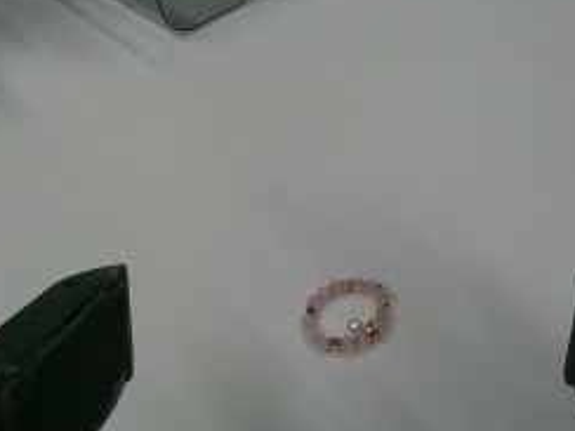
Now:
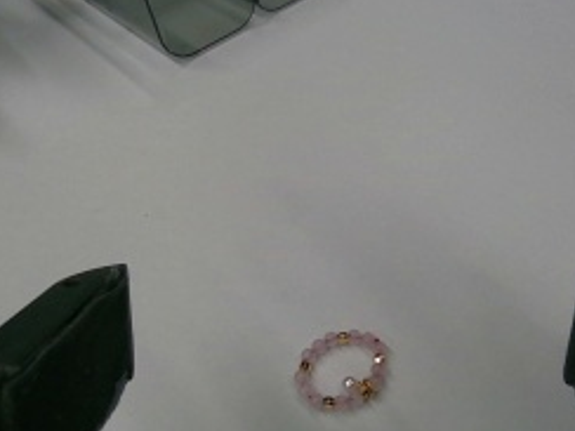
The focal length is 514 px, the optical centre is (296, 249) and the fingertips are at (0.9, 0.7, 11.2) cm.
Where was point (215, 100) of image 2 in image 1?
[216, 71]
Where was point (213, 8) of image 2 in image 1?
out of view
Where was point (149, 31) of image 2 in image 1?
[151, 6]
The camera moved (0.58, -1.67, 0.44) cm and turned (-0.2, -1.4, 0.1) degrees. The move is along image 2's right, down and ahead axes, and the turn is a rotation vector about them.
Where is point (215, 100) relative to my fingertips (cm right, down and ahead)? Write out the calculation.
Same point in image 1: (216, 71)
Lens distortion: small
Corrected for the turn = (216, 71) rotated by (0.2, 1.4, -0.1) degrees = (228, 70)
Shift in y = 70 - 100 = -30 px
Pixels from centre = 70 - 249 = -179 px
Depth = (focal length × move down - pixels from centre × move ahead) / shift = (514 × (-1.67) - (-179) × 0.44) / (-30) = (-858.38 - (-78.76)) / (-30) = -779.62 / (-30) = 26.0 cm
Right of the camera = (x - centre x) × depth / focal length = (215 - 296) × 26.0 / 514 = -4.1 cm
Down from the camera = (y - centre y) × depth / focal length = (100 - 249) × 26.0 / 514 = -7.5 cm
Offset = (right, down, depth) - fingertips = (-4.1, -7.5, 26.0) - (0.9, 0.7, 11.2) = (-5.0, -8.2, 14.8) cm
Between the fingers? no
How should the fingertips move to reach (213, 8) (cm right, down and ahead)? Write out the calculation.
Same point in image 1: out of view, so can't triangulate
Depth ≈ 26.7 cm
Right of the camera = (x - centre x) × depth / focal length = (213 - 296) × 26.7 / 514 = -4.3 cm
Down from the camera = (y - centre y) × depth / focal length = (8 - 249) × 26.7 / 514 = -12.5 cm
Offset = (right, down, depth) - fingertips = (-4.3, -12.5, 26.7) - (0.9, 0.7, 11.2) = (-5.2, -13.2, 15.5) cm
Between the fingers? no
